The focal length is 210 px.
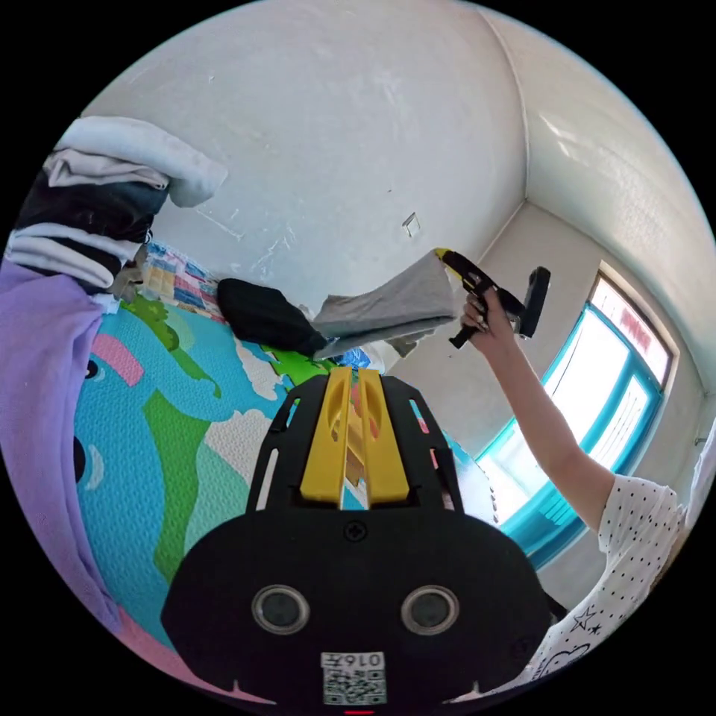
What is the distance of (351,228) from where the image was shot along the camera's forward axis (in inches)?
30.52

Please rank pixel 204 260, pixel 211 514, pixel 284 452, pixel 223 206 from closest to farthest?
pixel 284 452 → pixel 211 514 → pixel 223 206 → pixel 204 260

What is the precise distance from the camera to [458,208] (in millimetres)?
1074

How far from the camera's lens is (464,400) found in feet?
5.66

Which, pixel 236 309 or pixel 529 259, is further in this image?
pixel 529 259

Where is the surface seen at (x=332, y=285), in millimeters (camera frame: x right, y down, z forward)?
(-142, -368, 929)

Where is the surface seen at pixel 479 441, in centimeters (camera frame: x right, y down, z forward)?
(102.3, 66.9, 159.9)

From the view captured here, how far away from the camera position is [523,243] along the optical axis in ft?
5.22

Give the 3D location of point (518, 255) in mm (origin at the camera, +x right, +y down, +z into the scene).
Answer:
(1589, -1110, 1621)

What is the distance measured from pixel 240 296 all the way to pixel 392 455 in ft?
1.92

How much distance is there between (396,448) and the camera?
0.07 meters

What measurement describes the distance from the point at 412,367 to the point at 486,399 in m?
0.76

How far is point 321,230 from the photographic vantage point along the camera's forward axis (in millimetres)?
699

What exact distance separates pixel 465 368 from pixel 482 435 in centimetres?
62.0

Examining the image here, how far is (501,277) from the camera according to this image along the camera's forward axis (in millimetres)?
1713

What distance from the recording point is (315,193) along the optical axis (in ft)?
1.89

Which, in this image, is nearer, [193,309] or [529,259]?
[193,309]

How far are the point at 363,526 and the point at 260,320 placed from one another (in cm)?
48.7

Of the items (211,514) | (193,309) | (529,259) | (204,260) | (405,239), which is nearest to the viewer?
(211,514)

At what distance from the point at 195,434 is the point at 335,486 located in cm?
18.9

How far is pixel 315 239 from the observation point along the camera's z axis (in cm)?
71.0

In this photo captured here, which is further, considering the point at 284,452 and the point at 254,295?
the point at 254,295

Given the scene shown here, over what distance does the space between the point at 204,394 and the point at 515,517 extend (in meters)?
2.47
